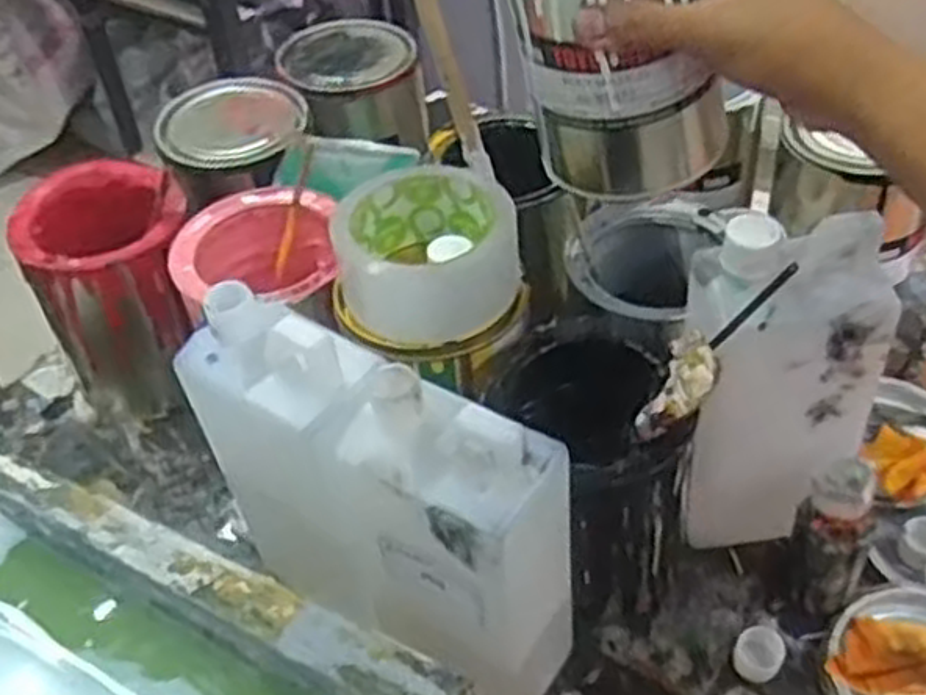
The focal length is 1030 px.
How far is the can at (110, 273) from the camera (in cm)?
70.8
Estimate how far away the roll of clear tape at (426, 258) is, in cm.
56.1
